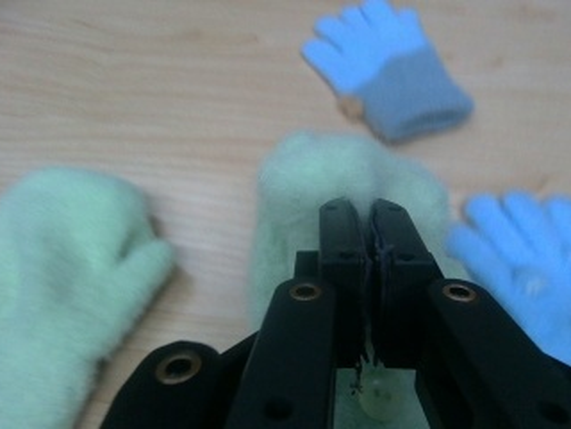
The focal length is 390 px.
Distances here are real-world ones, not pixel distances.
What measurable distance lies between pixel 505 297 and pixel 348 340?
11.1 cm

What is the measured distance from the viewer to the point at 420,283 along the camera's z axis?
0.073 meters

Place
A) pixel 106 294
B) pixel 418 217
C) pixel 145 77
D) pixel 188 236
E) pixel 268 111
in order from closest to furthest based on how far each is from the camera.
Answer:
pixel 418 217 → pixel 106 294 → pixel 188 236 → pixel 268 111 → pixel 145 77

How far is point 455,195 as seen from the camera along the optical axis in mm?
193

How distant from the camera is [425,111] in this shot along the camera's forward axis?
0.200 m

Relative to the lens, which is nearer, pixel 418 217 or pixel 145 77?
pixel 418 217

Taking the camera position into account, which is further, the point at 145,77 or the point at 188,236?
the point at 145,77

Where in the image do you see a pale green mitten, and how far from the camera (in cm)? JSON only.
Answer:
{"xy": [336, 183], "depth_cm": 12.0}

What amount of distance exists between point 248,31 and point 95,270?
0.198 m

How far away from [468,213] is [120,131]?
7.74 inches

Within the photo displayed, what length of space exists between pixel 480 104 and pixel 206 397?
9.28 inches

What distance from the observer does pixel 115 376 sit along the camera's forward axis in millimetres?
159

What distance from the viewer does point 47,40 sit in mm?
285

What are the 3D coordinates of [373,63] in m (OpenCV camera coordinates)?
(0.055, -0.094, 0.237)

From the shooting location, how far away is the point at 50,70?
0.872ft

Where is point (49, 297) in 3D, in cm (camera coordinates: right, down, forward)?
(-9.0, 3.2, 15.6)

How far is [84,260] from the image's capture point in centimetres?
16.5

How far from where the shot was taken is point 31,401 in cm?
13.9
